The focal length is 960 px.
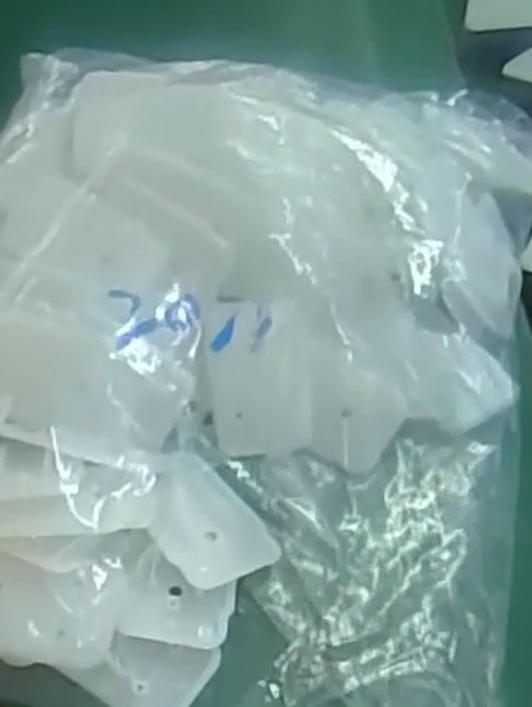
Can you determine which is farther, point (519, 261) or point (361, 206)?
point (519, 261)

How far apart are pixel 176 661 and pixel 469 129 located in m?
0.282

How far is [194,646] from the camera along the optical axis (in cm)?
34.9

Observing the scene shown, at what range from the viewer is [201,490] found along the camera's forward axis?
1.272 ft

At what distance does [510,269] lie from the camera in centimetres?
47.0

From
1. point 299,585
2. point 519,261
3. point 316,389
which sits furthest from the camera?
point 519,261

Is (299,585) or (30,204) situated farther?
(30,204)

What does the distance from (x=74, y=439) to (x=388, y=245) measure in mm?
161

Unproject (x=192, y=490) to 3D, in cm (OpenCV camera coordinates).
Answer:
(-3.0, 5.6, 38.5)

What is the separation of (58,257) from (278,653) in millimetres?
186

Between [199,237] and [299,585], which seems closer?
[299,585]

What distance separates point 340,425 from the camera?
416 mm

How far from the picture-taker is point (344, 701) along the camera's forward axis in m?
0.346

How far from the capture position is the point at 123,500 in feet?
1.128

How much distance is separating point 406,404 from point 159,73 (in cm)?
19.5

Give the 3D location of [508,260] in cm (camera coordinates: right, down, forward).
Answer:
(11.6, -4.4, 46.9)

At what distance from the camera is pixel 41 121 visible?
17.64 inches

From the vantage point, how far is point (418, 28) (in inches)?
30.20

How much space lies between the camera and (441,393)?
16.51 inches

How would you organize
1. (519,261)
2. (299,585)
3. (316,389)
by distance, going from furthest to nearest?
1. (519,261)
2. (316,389)
3. (299,585)

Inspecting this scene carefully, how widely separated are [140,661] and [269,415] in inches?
4.71

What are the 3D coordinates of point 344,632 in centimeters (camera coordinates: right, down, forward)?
(3.0, 10.8, 36.6)

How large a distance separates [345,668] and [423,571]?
5.4 cm
